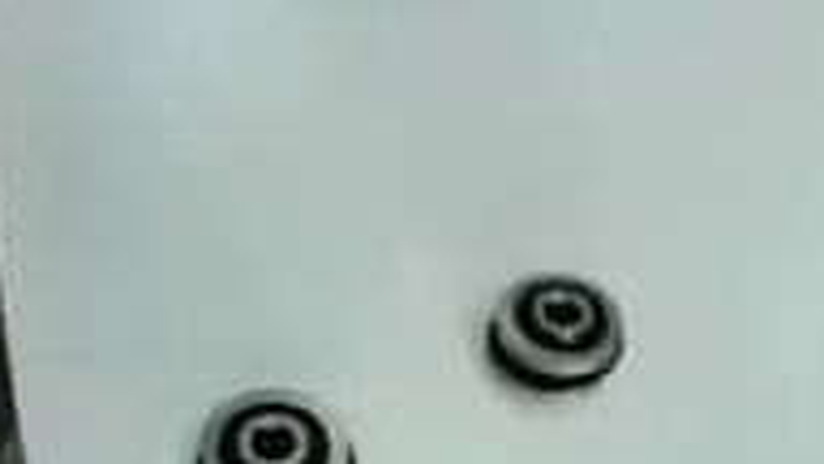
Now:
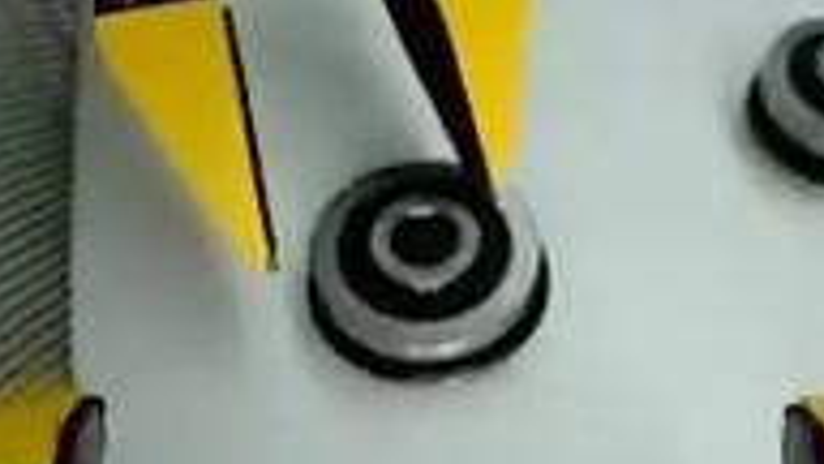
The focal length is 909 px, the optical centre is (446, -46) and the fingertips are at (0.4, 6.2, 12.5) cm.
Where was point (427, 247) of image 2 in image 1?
[275, 446]
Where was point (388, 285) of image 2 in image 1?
out of view
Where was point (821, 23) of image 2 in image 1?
[539, 278]
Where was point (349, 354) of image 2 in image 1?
out of view
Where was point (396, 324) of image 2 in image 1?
out of view
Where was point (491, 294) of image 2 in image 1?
out of view
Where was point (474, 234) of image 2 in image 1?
[304, 436]
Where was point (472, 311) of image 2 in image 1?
out of view
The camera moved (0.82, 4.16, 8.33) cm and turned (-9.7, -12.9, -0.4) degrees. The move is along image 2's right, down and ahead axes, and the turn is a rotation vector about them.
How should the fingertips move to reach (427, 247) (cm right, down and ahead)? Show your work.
In image 1: (275, 446)
Lens distortion: too large to triangulate
Depth by eye ≈ 15.6 cm
Right of the camera ≈ -0.3 cm
Down from the camera ≈ 5.2 cm
Offset = (right, down, depth) - fingertips = (-0.3, 5.2, 15.6) - (0.4, 6.2, 12.5) = (-0.7, -1.0, 3.1) cm
If I closed now, would that point be between the fingertips? no
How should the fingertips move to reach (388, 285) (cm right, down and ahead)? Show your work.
In image 1: out of view, so can't triangulate
Depth by eye ≈ 15.1 cm
Right of the camera ≈ -1.0 cm
Down from the camera ≈ 5.8 cm
Offset = (right, down, depth) - fingertips = (-1.0, 5.8, 15.1) - (0.4, 6.2, 12.5) = (-1.4, -0.4, 2.6) cm
If I closed now, would that point be between the fingertips? no
